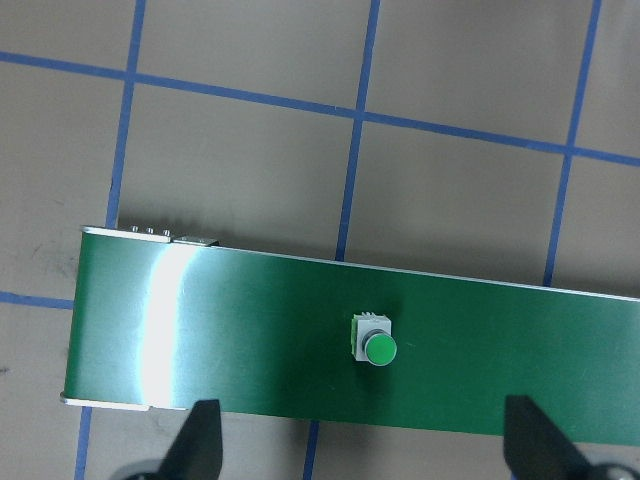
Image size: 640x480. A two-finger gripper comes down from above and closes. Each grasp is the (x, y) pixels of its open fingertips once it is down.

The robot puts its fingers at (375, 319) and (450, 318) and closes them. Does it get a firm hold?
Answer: No

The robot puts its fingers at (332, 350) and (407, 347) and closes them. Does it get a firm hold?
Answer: Yes

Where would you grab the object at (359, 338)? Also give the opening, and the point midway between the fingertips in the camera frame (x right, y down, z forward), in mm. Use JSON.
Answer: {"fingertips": [[340, 335], [399, 335]], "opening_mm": 56, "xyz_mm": [42, 91, 430]}

